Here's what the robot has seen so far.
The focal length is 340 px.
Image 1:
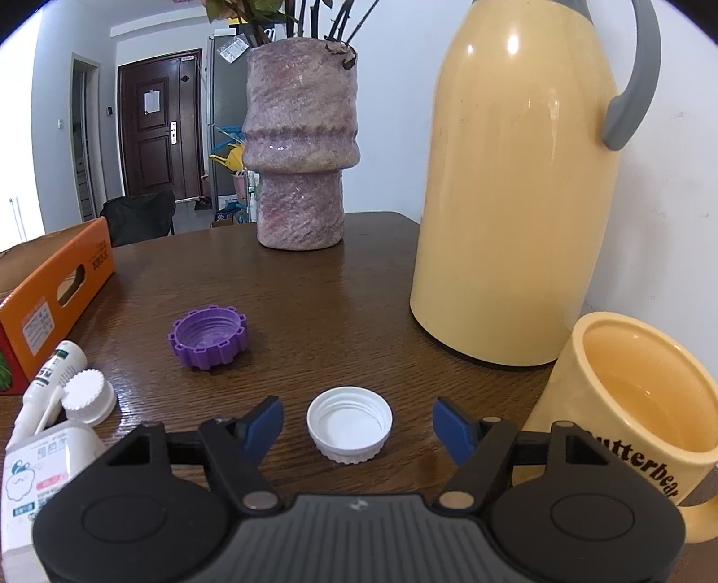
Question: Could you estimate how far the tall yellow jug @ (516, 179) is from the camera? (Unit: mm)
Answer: Approximately 156 millimeters

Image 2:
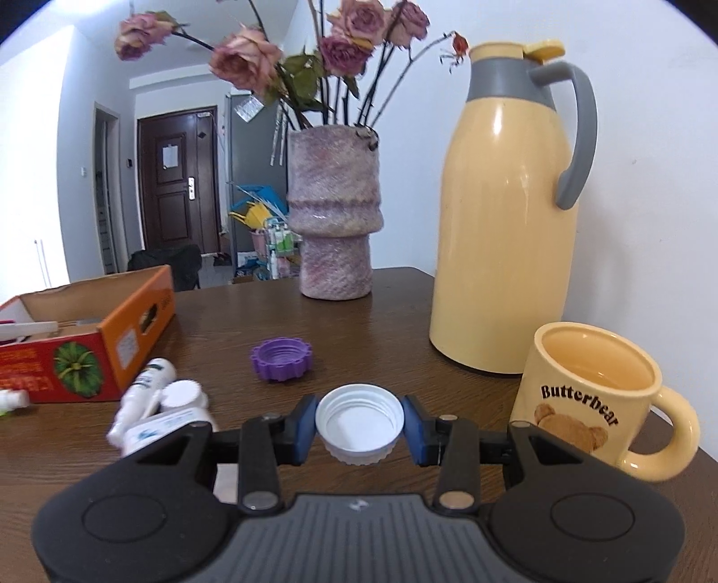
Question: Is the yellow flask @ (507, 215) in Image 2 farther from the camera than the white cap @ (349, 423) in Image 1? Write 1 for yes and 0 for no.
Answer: 1

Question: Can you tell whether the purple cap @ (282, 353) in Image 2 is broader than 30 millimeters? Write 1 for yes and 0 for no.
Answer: 1

